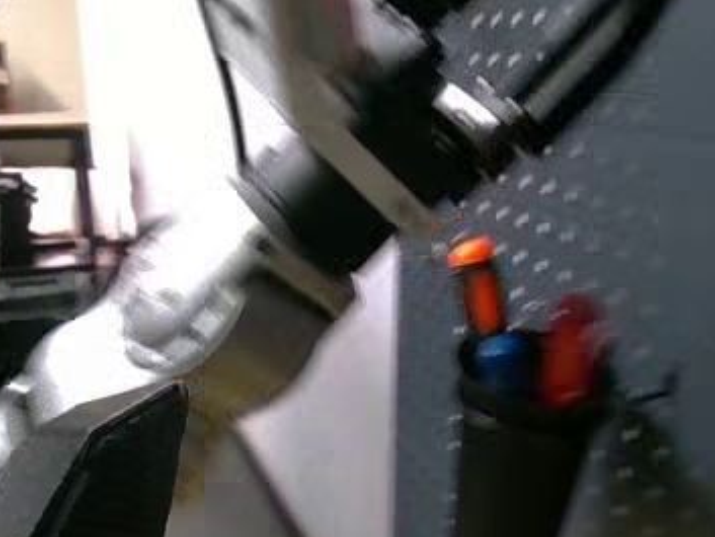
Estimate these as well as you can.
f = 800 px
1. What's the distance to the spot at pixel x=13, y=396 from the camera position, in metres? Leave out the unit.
0.268
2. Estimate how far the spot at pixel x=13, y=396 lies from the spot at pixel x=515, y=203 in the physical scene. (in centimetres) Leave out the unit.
32.7
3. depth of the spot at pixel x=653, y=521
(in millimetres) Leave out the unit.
418
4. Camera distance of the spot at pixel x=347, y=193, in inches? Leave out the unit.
9.4
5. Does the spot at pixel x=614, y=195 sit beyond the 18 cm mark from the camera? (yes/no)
Yes.
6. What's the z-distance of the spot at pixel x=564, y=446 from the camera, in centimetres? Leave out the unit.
36.3
